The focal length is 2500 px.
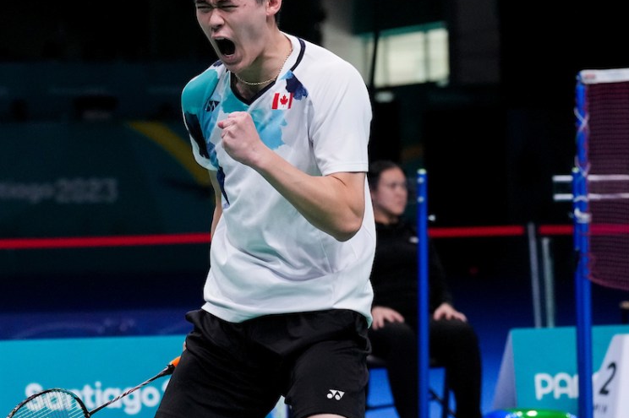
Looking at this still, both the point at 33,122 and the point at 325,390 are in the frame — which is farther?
the point at 33,122

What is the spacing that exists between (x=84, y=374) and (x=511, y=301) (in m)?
13.0

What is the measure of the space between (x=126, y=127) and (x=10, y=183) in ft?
4.71

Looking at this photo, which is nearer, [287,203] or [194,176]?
[287,203]

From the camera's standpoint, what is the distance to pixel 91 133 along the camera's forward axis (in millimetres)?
26574

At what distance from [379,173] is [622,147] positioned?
9.97m

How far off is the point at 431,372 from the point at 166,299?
771 cm

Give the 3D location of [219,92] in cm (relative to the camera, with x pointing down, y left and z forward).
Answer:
(-27, 22, 588)

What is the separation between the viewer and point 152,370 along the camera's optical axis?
454 inches

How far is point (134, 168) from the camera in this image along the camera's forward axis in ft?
87.5

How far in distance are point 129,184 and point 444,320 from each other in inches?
610

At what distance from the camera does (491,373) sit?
52.5 feet

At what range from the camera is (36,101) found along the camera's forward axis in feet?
88.1

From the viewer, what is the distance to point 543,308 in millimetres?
20397

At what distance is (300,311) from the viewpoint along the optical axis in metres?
5.66

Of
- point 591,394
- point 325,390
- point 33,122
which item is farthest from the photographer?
point 33,122

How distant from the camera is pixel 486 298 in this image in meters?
24.6

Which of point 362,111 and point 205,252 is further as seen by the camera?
point 205,252

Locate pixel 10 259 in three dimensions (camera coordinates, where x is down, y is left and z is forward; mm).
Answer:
(563, 3374, 27660)

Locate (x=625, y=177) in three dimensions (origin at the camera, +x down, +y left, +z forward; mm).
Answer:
(-133, -1322, 10655)

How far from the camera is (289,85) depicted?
5.63 meters

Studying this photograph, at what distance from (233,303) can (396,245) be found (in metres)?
6.10

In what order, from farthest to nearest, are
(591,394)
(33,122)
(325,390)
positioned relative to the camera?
(33,122) > (591,394) > (325,390)
